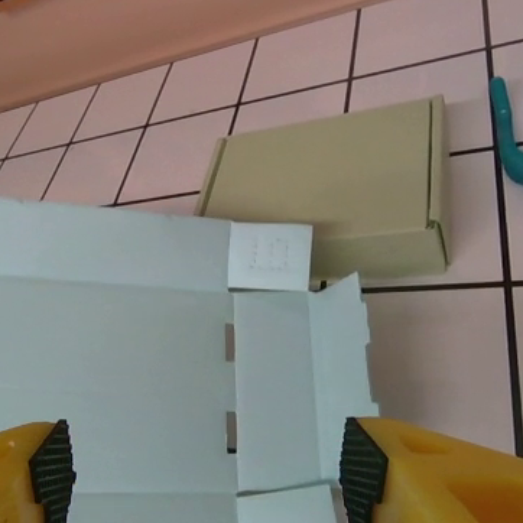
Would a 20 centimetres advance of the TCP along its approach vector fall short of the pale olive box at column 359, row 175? Yes
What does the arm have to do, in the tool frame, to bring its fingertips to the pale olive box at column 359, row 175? Right 3.7 inches, then down 1.7 inches, then forward 9.8 inches
